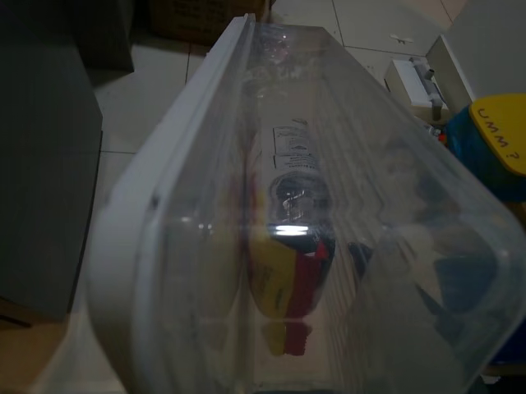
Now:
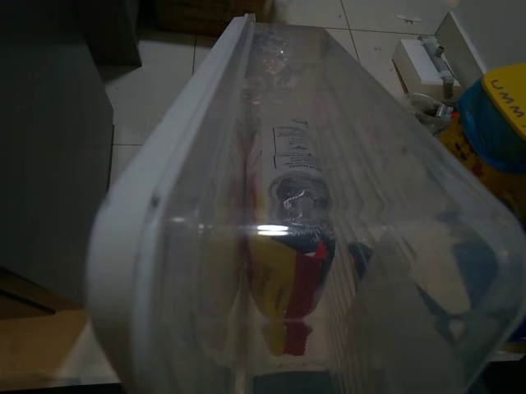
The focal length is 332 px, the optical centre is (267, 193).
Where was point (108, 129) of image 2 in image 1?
[96, 135]
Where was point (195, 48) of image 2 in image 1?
[189, 57]
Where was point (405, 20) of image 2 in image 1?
[398, 40]
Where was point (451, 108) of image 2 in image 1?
[439, 131]
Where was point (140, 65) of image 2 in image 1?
[132, 70]
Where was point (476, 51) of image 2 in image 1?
[464, 76]
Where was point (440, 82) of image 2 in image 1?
[429, 104]
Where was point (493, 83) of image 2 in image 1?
[480, 111]
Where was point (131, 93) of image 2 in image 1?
[122, 99]
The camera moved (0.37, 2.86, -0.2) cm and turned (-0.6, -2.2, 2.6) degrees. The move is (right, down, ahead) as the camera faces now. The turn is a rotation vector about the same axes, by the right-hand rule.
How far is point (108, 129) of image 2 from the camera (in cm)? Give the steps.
In image 1: (96, 135)
Lens distortion: small
With the camera's turn undone = (96, 135) rotated by (0.6, 2.2, -2.6) degrees = (109, 140)
Shift in y = 140 - 129 = 11 px
Pixels from centre = 140 - 193 = -53 px
Depth = (focal length · move down - pixels from centre · move ahead) / shift = (332 · 2.86 - (-53) · (-0.2)) / 11 = (949.52 - 10.6) / 11 = 938.92 / 11 = 85.4 cm
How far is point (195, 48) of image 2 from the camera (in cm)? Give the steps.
In image 1: (189, 57)
Lens distortion: small
With the camera's turn undone = (189, 57) rotated by (0.6, 2.2, -2.6) degrees = (196, 57)
Shift in y = 57 - 48 = 9 px, too small to triangulate
Depth ≈ 102.9 cm
